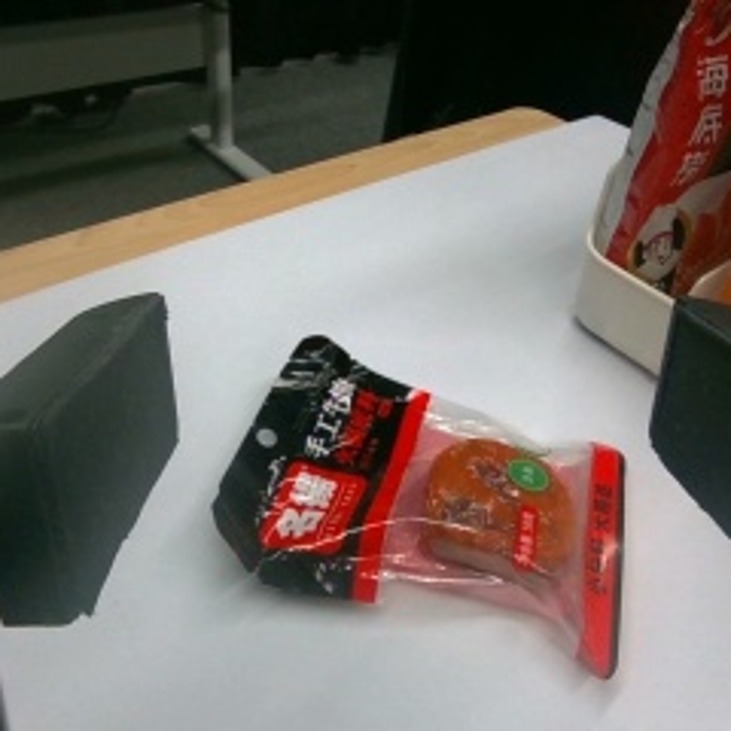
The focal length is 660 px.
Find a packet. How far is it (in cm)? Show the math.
Pixel: (382, 491)
Endpoints: (244, 441), (619, 585)
Apparent span = √((619 - 244)² + (585 - 441)²) = 402 px
Actual span ≈ 15.1 cm
Depth = focal length × actual span / apparent span = 660 × 15.1 / 402 = 24.8 cm
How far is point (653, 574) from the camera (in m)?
0.26
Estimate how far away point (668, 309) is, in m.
0.31
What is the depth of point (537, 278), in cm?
40.5
